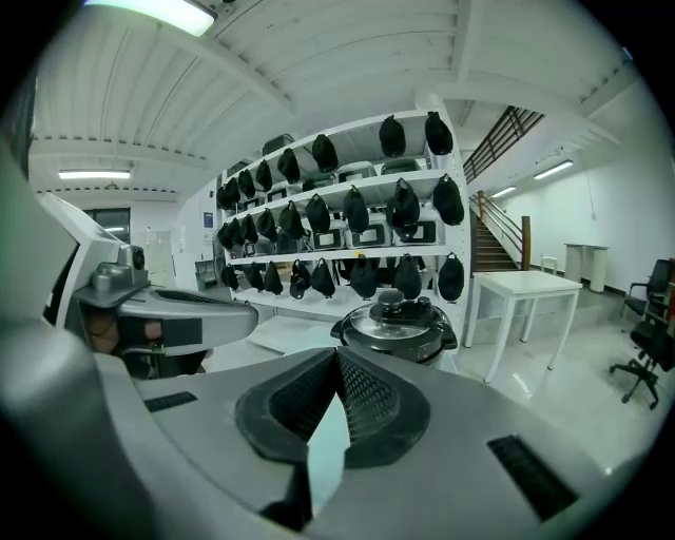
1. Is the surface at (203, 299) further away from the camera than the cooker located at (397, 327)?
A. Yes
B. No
B.
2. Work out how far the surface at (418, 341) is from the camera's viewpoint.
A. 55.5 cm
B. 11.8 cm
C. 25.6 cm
C.
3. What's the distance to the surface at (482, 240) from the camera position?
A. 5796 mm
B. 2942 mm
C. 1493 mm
B.
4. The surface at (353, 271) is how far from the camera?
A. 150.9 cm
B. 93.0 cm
B.
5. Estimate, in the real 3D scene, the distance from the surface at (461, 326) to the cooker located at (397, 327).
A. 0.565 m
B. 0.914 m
B.
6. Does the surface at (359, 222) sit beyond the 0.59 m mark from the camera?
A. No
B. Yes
B.
